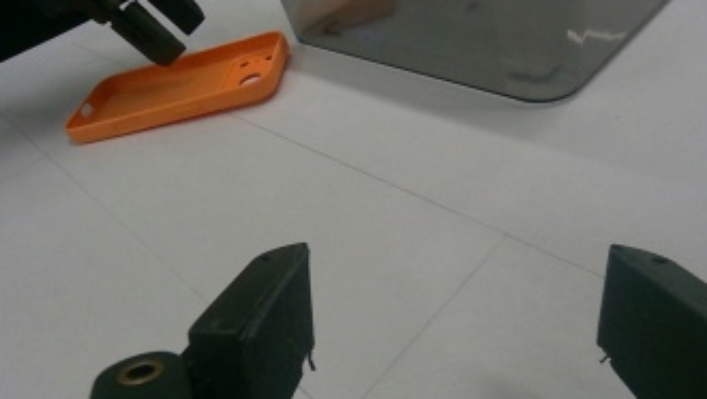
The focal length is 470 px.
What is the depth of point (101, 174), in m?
0.279
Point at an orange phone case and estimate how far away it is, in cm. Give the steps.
Location: (221, 78)
Edges: (68, 121), (285, 60)
Size in pixels = √((285 - 68)² + (121 - 60)²) = 225 px
Real size ≈ 15.4 cm
Distance from the camera = focal length × real size / size in pixels = 470 × 15.4 / 225 = 32.2 cm
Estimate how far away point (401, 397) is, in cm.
15.0
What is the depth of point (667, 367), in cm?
7.9
